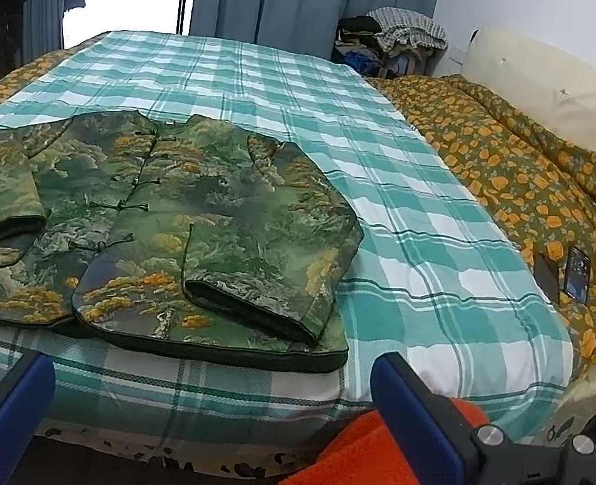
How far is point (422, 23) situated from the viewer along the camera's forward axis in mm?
2294

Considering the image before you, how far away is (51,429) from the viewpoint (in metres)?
0.33

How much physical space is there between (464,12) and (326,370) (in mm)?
2607

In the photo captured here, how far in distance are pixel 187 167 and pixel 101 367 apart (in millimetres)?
397

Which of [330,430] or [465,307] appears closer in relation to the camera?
[330,430]

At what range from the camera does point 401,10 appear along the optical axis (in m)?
2.35

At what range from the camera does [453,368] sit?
1.472ft

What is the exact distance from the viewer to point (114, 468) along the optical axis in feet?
2.02

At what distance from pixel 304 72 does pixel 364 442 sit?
1551mm

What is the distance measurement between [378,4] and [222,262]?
277.4 cm

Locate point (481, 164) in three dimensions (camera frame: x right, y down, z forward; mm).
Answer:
(563, -222, 1048)

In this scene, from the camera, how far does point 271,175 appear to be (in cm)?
58.5

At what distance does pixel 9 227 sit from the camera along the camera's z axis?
37.3 centimetres

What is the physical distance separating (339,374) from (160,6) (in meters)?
3.35

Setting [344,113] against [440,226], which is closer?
[440,226]

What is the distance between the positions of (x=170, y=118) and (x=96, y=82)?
34.5cm

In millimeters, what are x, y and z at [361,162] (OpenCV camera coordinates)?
(158, -191, 917)

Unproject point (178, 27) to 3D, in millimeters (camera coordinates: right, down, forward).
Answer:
(-844, -1668, 2536)

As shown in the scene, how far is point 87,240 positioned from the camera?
40.6 centimetres

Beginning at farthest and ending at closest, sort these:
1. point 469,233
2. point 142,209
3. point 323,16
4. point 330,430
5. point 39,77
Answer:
point 323,16, point 39,77, point 469,233, point 142,209, point 330,430

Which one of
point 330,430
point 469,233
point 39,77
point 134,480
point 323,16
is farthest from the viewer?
point 323,16

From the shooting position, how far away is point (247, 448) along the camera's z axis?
404mm

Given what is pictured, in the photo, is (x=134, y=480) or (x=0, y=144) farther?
(x=134, y=480)
